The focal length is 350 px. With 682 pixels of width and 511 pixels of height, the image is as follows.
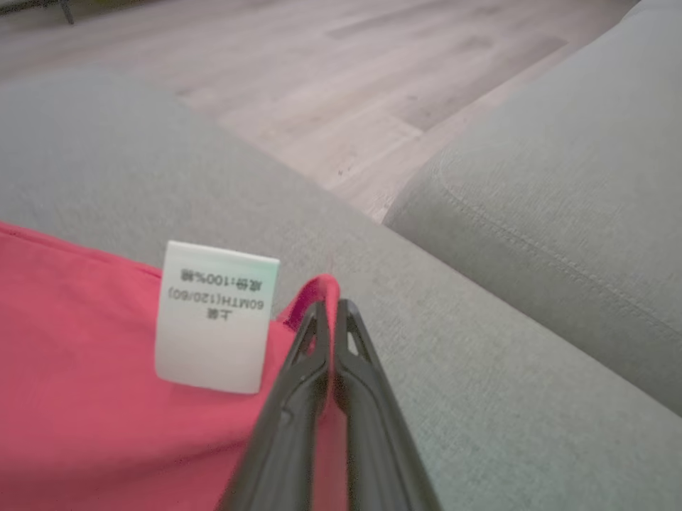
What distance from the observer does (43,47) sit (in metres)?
1.27

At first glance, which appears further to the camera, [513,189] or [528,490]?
[513,189]

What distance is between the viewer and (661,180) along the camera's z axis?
34.1cm

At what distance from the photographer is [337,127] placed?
103.7cm

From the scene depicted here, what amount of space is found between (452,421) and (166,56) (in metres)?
1.52

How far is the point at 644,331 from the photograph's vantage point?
0.903 ft

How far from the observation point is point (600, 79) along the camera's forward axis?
1.628 ft

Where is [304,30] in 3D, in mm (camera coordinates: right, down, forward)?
(-156, -931, 1505)

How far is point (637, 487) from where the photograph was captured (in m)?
0.16

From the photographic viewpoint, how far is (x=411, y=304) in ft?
0.71

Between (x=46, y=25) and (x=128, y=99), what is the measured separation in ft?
5.45

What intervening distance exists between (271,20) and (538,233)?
1.65 metres

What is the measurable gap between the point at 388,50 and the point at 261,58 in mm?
495

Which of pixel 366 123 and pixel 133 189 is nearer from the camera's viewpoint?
pixel 133 189

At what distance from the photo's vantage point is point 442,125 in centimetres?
108.7

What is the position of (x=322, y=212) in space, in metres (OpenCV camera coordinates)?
(-0.015, -0.033, 0.271)

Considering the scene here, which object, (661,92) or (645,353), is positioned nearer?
(645,353)

